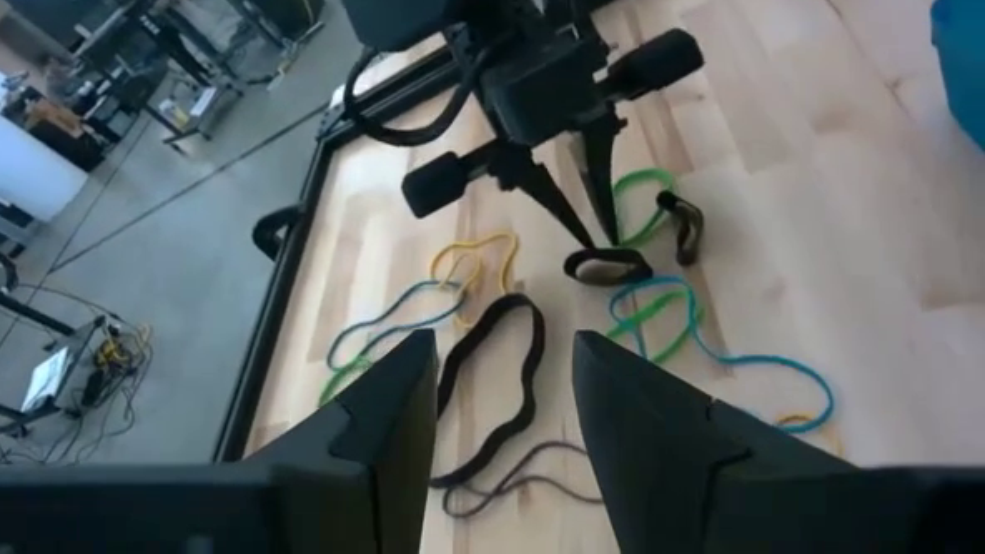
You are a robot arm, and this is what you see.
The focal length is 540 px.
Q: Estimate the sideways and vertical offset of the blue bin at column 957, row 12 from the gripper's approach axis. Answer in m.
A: 0.242m right, then 0.081m up
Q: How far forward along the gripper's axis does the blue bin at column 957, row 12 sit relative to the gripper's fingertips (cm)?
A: ~20.1cm
